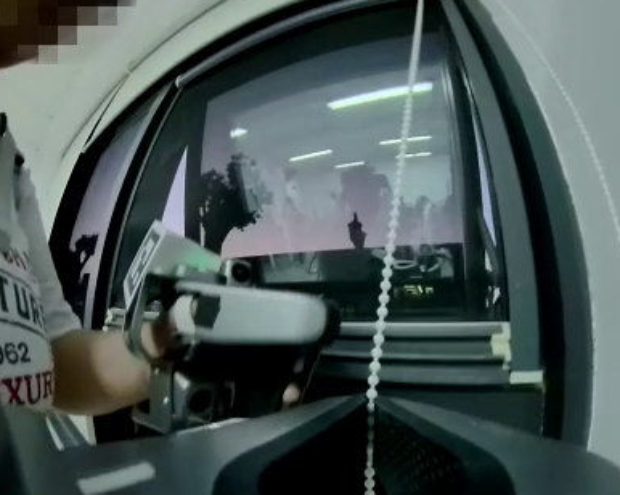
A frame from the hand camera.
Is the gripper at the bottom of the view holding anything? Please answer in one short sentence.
No, nothing can be seen held in the dark gripper at the bottom edge.
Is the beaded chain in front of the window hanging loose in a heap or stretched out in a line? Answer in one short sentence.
The beaded chain hangs stretched out in a nearly straight line.
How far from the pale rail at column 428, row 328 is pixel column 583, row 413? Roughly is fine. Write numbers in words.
seventeen centimetres
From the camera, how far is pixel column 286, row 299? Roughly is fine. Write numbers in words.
twelve centimetres
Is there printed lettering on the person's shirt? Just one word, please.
Yes
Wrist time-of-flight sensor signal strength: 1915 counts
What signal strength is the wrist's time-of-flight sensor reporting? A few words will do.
1915 counts
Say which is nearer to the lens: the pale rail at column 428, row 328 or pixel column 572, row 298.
pixel column 572, row 298
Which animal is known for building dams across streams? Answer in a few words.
The beaver
